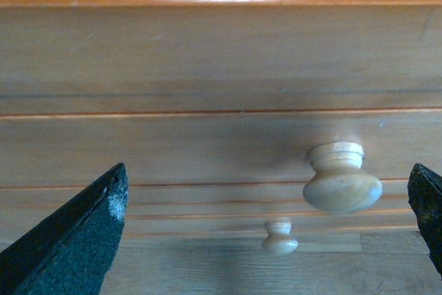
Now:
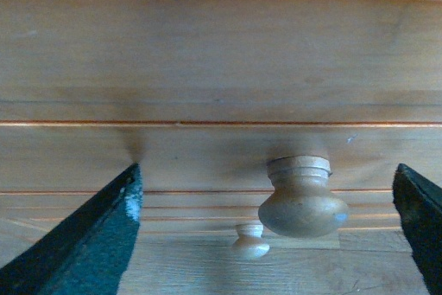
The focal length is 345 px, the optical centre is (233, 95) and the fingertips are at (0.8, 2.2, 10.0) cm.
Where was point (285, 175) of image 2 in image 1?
[326, 159]
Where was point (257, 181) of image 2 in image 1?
[296, 170]
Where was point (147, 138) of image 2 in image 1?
[212, 127]
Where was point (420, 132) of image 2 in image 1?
out of view
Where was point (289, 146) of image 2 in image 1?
[329, 132]
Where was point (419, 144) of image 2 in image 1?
[441, 127]
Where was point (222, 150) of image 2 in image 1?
[272, 137]
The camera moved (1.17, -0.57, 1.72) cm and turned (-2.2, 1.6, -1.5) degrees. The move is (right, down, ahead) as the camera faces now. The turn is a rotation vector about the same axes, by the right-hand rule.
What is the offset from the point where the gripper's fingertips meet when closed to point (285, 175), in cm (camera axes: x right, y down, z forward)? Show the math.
Same point in image 1: (326, 159)
Lens distortion: small
Without the rotation = (326, 159) rotated by (2.2, -1.6, 1.5) degrees = (314, 147)
Disparity in x = 314 - 285 = 29 px
Pixels from centre = 314 - 233 = 81 px
Depth = (focal length · move right - pixels from centre · move ahead) / disparity = (345 · 1.17 - 81 · 1.72) / 29 = (403.65 - 139.32) / 29 = 264.33 / 29 = 9.1 cm
Right of the camera = (x - centre x) · depth / focal length = (285 - 233) · 9.1 / 345 = 1.4 cm
Down from the camera = (y - centre y) · depth / focal length = (175 - 95) · 9.1 / 345 = 2.1 cm
Offset = (right, down, depth) - fingertips = (1.4, 2.1, 9.1) - (0.8, 2.2, 10.0) = (0.6, -0.1, -0.9) cm
Would the fingertips close on that exact spot? yes
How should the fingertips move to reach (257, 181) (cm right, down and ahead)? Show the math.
Same point in image 1: (296, 170)
Lens distortion: small
Without the rotation = (296, 170) rotated by (2.2, -1.6, 1.5) degrees = (284, 157)
Disparity in x = 284 - 257 = 27 px
Pixels from centre = 284 - 233 = 51 px
Depth = (focal length · move right - pixels from centre · move ahead) / disparity = (345 · 1.17 - 51 · 1.72) / 27 = (403.65 - 87.72) / 27 = 315.93 / 27 = 11.7 cm
Right of the camera = (x - centre x) · depth / focal length = (257 - 233) · 11.7 / 345 = 0.8 cm
Down from the camera = (y - centre y) · depth / focal length = (181 - 95) · 11.7 / 345 = 2.9 cm
Offset = (right, down, depth) - fingertips = (0.8, 2.9, 11.7) - (0.8, 2.2, 10.0) = (0.0, 0.7, 1.7) cm
Would the fingertips close on that exact spot? maybe
